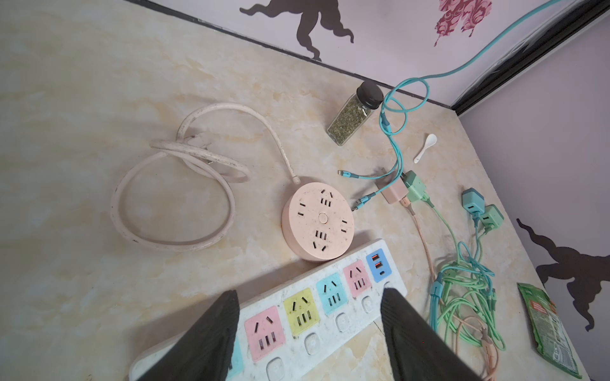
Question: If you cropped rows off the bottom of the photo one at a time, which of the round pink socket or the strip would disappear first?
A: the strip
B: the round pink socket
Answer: A: the strip

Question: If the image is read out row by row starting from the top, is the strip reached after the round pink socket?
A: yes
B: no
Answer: A: yes

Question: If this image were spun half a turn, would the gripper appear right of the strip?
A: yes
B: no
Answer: A: yes

